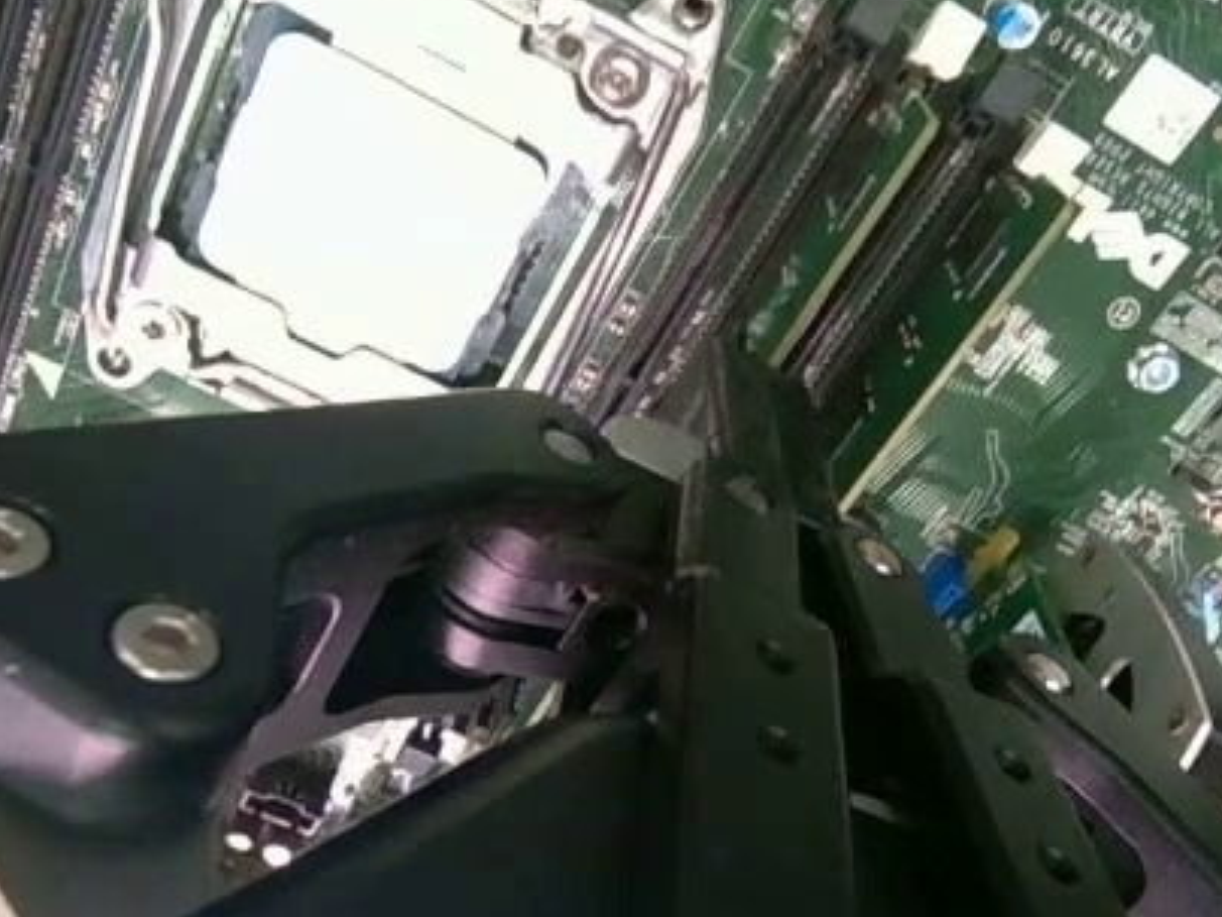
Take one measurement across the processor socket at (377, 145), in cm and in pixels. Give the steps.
True size ≈ 7.7 cm
Endpoints: (142, 33), (631, 267)
Apparent size = sqrt((631 - 142)^2 + (267 - 33)^2) = 542 px
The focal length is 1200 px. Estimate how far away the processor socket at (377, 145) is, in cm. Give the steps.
Depth = focal length * true size / apparent size = 1200 * 7.7 / 542 = 17.0 cm
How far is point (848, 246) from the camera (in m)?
0.177
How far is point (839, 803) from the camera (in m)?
0.083
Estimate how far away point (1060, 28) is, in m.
0.169
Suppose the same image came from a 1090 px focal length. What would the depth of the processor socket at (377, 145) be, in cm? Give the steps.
Depth = focal length * true size / apparent size = 1090 * 7.7 / 542 = 15.5 cm
